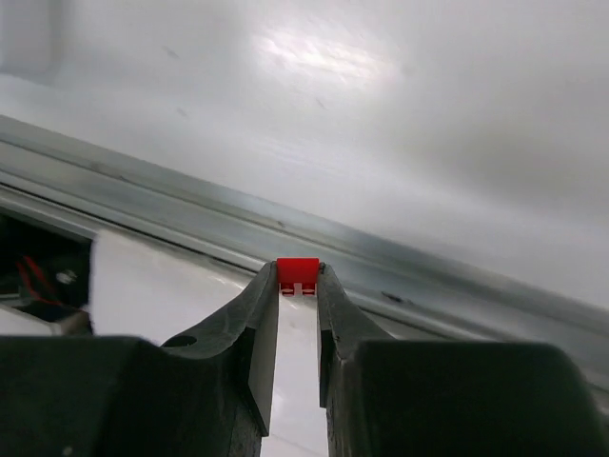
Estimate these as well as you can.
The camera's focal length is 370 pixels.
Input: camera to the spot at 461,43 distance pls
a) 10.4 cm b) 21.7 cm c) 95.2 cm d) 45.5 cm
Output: b)
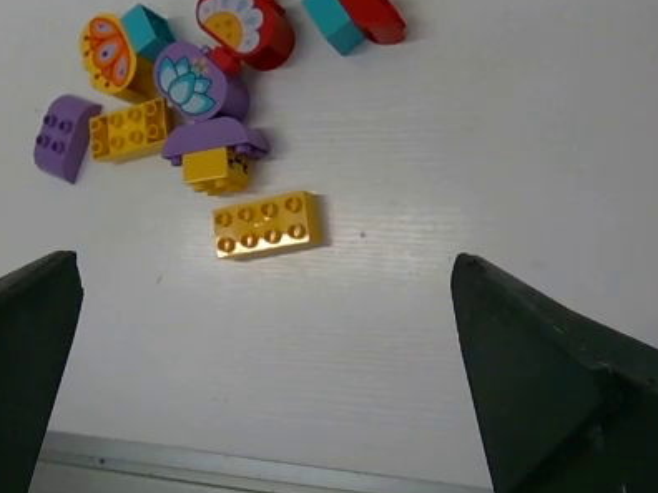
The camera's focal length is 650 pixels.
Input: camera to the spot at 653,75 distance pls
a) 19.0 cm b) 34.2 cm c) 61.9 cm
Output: b)
